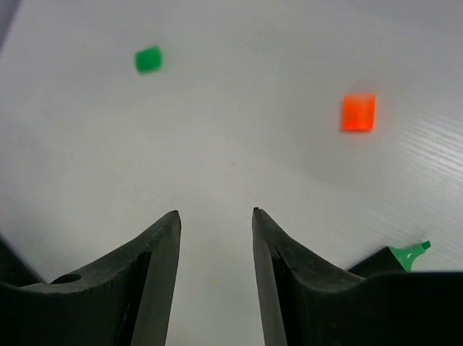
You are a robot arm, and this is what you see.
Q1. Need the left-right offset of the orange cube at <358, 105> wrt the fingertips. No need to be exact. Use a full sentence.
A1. The side-to-side move that centers the gripper on the orange cube at <358, 105> is 0.12 meters to the right.

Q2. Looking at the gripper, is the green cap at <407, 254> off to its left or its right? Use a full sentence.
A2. To grasp the green cap at <407, 254>, the jaws have to slide right.

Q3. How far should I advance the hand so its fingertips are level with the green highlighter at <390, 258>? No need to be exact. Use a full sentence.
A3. Projected onto the approach axis, the distance from the fingertips to the green highlighter at <390, 258> comes to 0.03 meters.

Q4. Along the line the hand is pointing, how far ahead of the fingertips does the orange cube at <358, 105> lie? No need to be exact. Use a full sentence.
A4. The approach depth from the fingertips to the orange cube at <358, 105> is about 0.15 meters.

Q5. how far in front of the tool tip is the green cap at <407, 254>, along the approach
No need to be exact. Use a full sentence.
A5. The forward distance from the fingertips along the tool axis to the green cap at <407, 254> is 0.03 meters.

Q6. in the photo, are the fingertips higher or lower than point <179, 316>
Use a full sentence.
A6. The fingertips are higher in the photo.

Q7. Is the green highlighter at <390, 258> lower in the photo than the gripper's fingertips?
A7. Yes.

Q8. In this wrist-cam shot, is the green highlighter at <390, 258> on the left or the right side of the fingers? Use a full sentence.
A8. To line up with the green highlighter at <390, 258>, the gripper must shift right.

